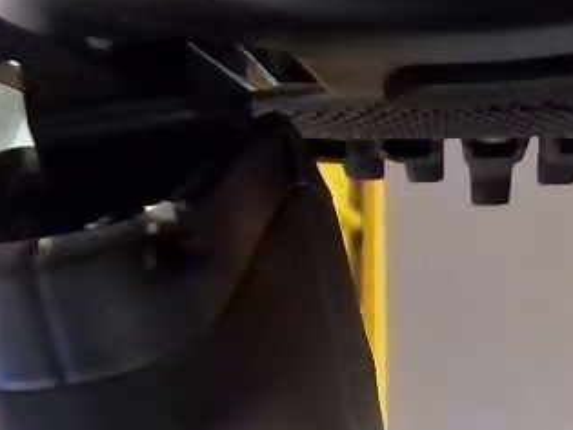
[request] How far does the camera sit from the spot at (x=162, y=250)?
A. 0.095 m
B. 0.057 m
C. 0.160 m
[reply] B. 0.057 m
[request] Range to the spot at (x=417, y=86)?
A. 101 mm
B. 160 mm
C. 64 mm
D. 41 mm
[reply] C. 64 mm
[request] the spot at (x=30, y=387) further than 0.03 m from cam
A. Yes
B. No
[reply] A. Yes
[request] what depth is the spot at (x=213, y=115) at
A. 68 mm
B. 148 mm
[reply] A. 68 mm
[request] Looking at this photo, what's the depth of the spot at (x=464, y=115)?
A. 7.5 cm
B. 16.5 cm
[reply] A. 7.5 cm
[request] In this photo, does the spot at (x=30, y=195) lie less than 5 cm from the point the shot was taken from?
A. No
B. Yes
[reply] A. No
